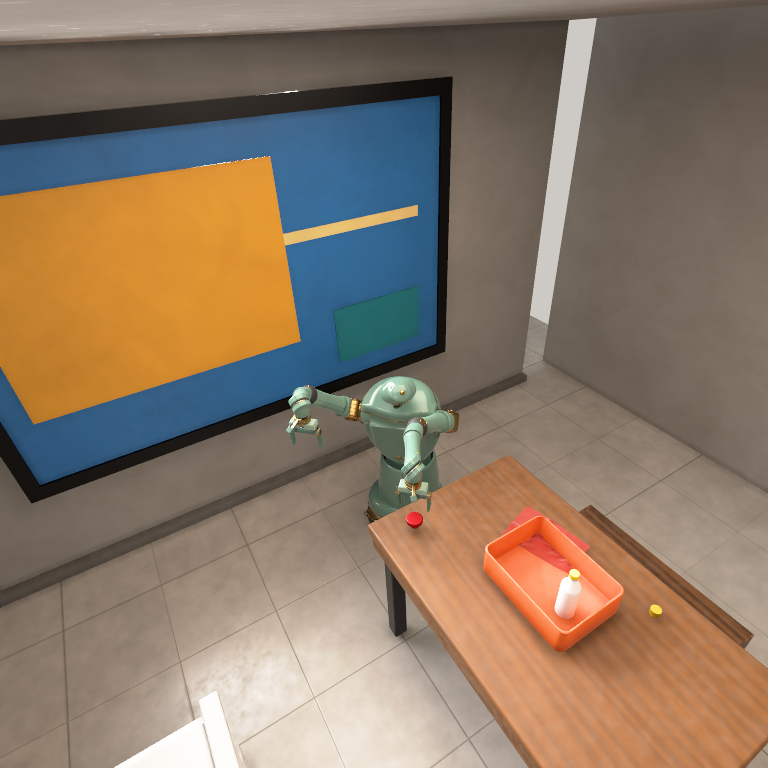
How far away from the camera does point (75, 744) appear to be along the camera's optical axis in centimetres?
217.1

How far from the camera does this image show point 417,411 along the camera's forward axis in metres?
2.340

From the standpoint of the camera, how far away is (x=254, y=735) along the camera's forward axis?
216.7 centimetres

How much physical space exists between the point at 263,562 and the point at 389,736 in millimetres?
1153

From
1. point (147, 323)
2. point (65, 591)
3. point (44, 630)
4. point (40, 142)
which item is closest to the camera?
point (40, 142)

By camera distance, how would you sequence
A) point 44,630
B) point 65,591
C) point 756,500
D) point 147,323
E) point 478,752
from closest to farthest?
point 478,752 → point 147,323 → point 44,630 → point 65,591 → point 756,500

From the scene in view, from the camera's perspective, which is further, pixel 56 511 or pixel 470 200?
pixel 470 200

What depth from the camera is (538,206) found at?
11.361ft

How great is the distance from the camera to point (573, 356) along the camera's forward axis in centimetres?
418.6

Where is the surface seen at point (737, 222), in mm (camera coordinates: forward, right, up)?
(2789, 1990, 909)

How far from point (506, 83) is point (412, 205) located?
0.899 m

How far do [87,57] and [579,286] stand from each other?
3.370m

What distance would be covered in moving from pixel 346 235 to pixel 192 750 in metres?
2.357

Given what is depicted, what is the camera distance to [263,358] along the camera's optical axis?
2832 mm

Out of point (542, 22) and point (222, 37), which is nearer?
point (222, 37)

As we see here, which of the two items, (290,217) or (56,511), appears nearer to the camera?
(290,217)

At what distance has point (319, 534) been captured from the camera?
9.976 feet

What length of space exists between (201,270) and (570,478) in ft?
8.565

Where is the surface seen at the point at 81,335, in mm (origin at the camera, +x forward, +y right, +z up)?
(2278, -1391, 223)

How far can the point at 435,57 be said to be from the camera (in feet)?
8.490

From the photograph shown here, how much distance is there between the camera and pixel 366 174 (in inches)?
103.33

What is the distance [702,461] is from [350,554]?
247.2 centimetres

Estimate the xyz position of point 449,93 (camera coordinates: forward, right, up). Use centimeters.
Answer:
(263.1, 34.8, 154.3)
